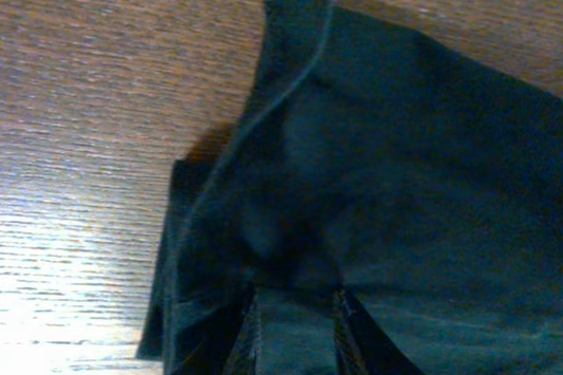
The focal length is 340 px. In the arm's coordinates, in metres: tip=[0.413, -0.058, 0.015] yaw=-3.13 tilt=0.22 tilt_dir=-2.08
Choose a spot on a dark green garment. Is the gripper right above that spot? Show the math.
Dark green garment: pixel (419, 188)
Where the gripper would land: (290, 270)
Offset right in the image ≈ 0.042 m
Offset up in the image ≈ 0.028 m
Image right, in the arm's axes = (cos(yaw), sin(yaw)) = (cos(-3.13), sin(-3.13)) = (-1.000, -0.012)
Image up, in the arm's axes = (-sin(yaw), cos(yaw)) = (0.012, -1.000)
Move = offset right × image right + offset up × image up = 0.042 × (-1.000, -0.012) + 0.028 × (0.012, -1.000) = (-0.042, -0.029) m
Goal = tip + move = (0.413, -0.058) + (-0.042, -0.029) = (0.371, -0.087) m
Length of the move = √((-0.042)² + (-0.029)²) = 0.051 m
Lined up (within 0.02 m)? 0.051 ≥ 0.02, so no
